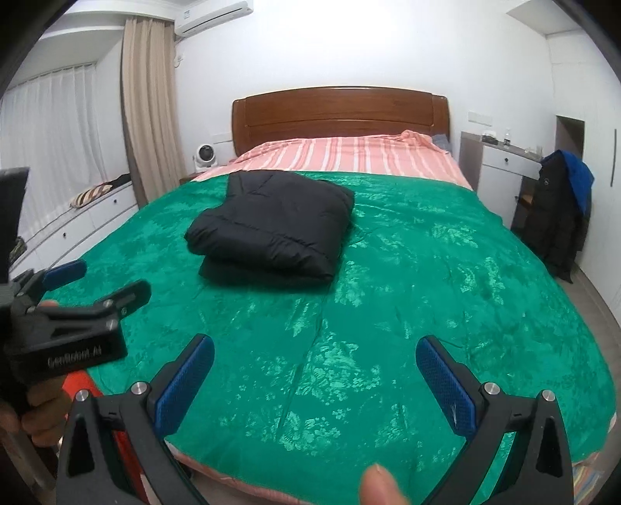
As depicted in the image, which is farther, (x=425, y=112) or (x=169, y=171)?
(x=169, y=171)

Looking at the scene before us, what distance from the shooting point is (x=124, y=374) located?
0.26 metres

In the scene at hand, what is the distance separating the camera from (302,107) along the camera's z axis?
5.322ft

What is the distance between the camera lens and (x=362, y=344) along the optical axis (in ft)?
1.04

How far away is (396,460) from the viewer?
0.591 ft

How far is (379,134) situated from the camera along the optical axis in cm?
160.2

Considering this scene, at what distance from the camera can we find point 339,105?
1.56m

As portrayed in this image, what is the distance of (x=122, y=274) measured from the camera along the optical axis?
1.602ft

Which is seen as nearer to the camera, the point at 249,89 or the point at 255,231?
the point at 255,231

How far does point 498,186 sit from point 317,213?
1741 mm

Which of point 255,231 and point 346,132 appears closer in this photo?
point 255,231

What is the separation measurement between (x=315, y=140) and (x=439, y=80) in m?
1.19

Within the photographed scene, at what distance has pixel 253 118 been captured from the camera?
1737 mm

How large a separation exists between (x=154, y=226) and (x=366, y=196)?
796 millimetres

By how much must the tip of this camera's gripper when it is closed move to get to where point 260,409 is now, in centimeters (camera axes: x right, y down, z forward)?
(-6.5, 13.5, 11.3)

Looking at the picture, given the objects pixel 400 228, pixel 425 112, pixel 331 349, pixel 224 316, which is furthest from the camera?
pixel 425 112

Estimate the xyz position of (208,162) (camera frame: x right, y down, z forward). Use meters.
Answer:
(-1.021, -1.001, 1.982)

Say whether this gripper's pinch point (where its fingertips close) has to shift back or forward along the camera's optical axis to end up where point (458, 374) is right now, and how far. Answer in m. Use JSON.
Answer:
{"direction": "back", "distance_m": 0.055}

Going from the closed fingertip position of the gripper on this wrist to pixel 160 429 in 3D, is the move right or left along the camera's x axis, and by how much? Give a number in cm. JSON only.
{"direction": "left", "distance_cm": 5.3}

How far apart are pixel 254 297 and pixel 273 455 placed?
267 mm

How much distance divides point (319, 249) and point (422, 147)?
5.231 ft

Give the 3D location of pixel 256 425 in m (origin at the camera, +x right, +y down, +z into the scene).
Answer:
(-0.066, 0.185, 0.224)

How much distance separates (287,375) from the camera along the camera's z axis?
0.921ft

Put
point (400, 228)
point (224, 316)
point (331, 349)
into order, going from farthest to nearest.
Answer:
point (400, 228)
point (224, 316)
point (331, 349)

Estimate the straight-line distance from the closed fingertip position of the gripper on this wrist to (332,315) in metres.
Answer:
0.24

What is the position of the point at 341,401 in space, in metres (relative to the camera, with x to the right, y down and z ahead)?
(0.033, 0.162, 0.248)

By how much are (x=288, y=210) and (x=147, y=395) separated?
0.38 m
